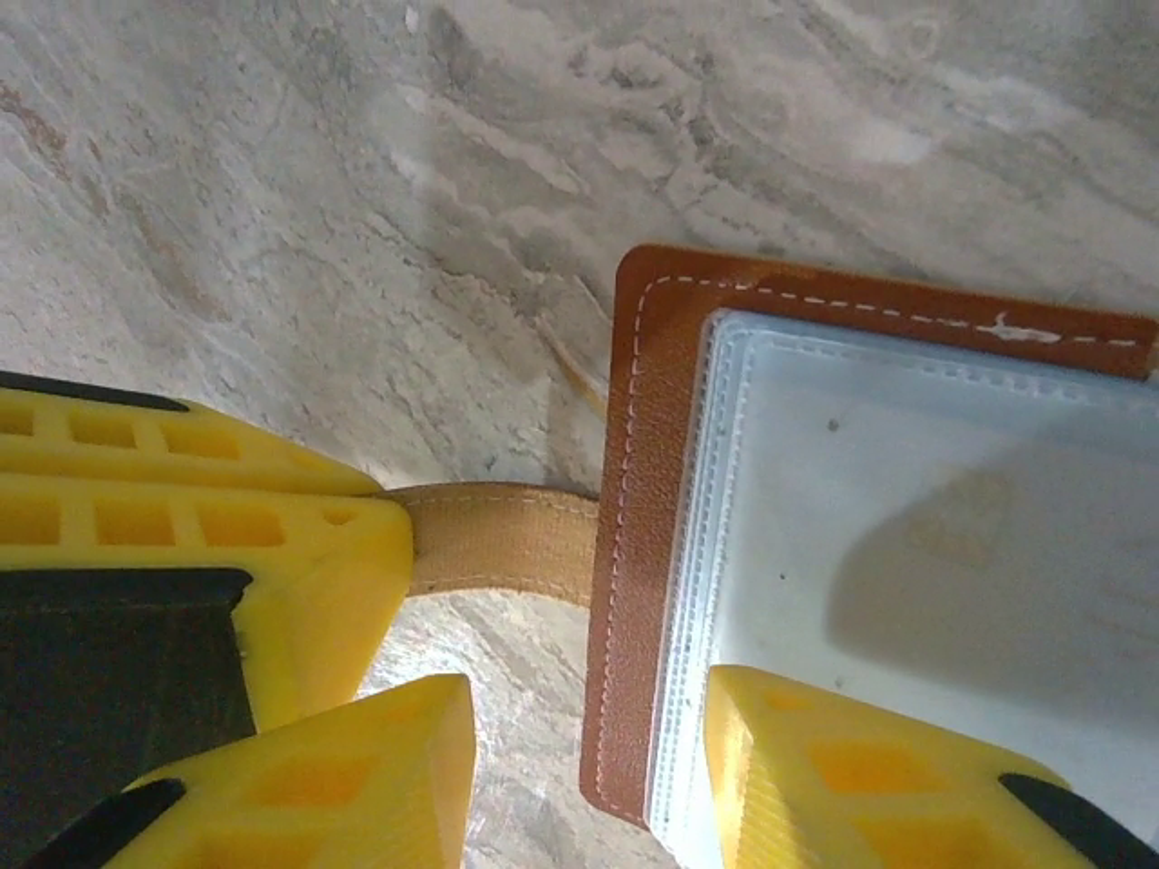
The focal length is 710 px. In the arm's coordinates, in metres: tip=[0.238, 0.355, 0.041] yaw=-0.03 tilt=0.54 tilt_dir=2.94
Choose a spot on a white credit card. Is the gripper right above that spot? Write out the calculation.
White credit card: at (919, 534)
Where the gripper would land: (649, 629)
Offset right in the picture ≈ 0.034 m
Offset up in the picture ≈ 0.025 m
Picture right, in the arm's axes = (cos(yaw), sin(yaw)) = (cos(-0.03), sin(-0.03)) = (1.000, -0.030)
Picture up, in the arm's axes = (-sin(yaw), cos(yaw)) = (0.030, 1.000)
Move = offset right × picture right + offset up × picture up = 0.034 × (1.000, -0.030) + 0.025 × (0.030, 1.000) = (0.035, 0.024) m
Target = tip + move = (0.238, 0.355) + (0.035, 0.024) = (0.273, 0.379) m
Distance to move = √(0.035² + 0.024²) = 0.042 m
Lined up (within 0.02 m)? 0.042 ≥ 0.02, so no
